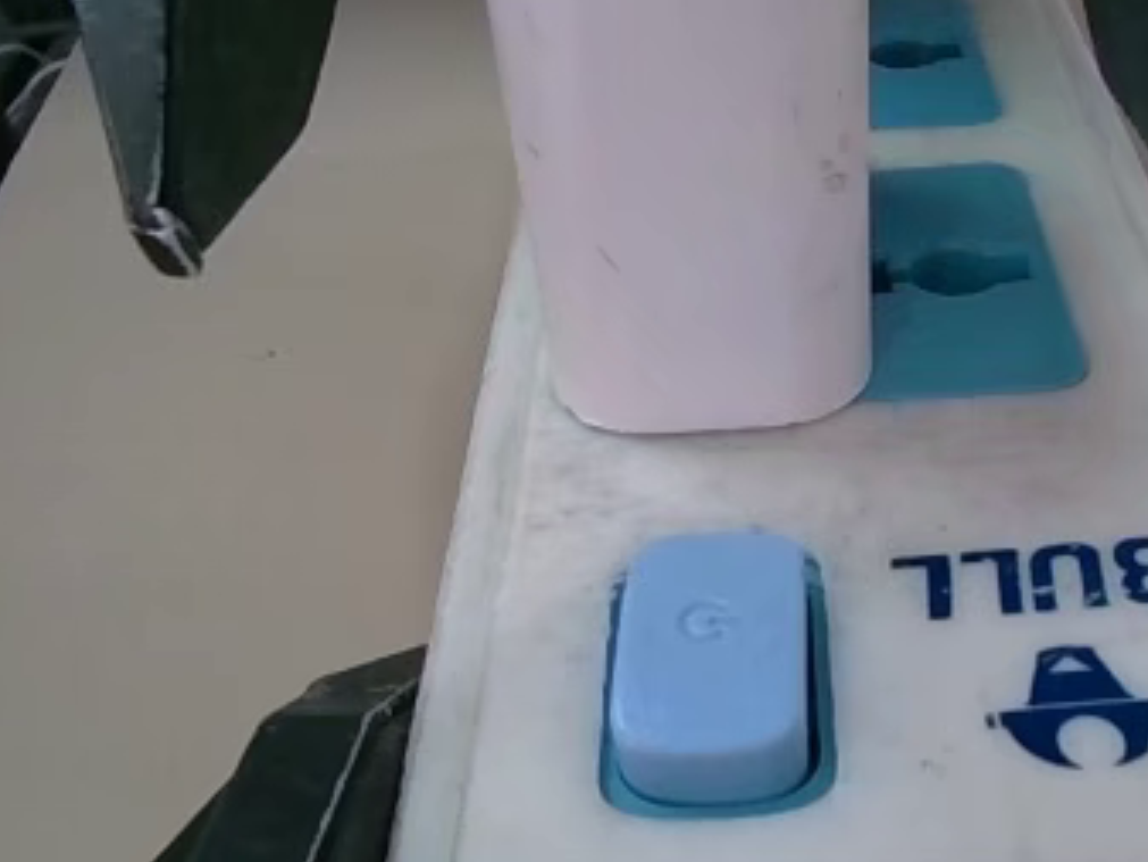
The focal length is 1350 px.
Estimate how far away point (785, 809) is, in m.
0.072
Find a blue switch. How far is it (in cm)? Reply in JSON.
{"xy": [710, 730], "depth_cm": 7.1}
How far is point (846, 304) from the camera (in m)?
0.091
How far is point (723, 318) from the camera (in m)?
0.089
